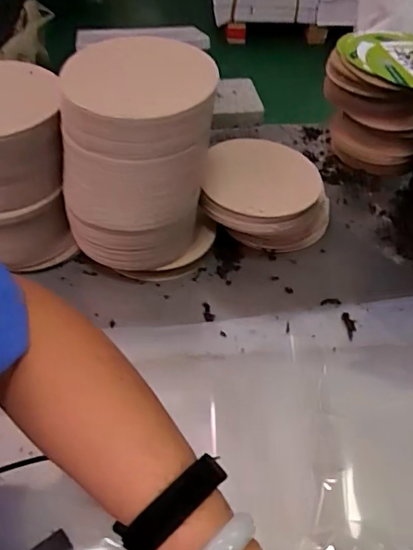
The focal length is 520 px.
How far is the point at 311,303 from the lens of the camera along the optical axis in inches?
25.16

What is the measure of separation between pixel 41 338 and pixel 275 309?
352mm

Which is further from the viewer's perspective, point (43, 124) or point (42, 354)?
point (43, 124)

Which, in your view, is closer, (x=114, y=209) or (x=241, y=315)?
(x=114, y=209)

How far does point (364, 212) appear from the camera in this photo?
2.476 ft

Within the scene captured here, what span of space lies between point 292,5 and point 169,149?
81.48 inches

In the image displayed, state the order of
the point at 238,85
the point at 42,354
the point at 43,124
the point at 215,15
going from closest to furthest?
the point at 42,354 → the point at 43,124 → the point at 238,85 → the point at 215,15

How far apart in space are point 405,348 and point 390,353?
0.021 metres

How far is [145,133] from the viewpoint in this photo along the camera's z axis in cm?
49.4

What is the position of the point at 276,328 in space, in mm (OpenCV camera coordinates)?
(81, 62, 593)

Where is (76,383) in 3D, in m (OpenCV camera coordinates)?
(-0.080, 0.067, 0.317)

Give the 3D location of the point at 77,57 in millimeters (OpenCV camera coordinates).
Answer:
(-147, -248, 600)

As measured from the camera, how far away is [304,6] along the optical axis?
2262 millimetres

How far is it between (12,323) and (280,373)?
1.032ft

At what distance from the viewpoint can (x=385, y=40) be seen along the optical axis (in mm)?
772

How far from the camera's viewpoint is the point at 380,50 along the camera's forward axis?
76.2cm

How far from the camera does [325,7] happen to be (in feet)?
7.404

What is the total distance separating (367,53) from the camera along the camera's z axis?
2.544 feet

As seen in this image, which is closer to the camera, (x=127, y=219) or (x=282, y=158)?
(x=127, y=219)

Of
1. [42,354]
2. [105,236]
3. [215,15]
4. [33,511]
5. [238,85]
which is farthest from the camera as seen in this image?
[215,15]

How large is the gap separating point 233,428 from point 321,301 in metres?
0.219

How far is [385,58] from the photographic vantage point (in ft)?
2.441

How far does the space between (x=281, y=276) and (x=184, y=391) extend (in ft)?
0.724
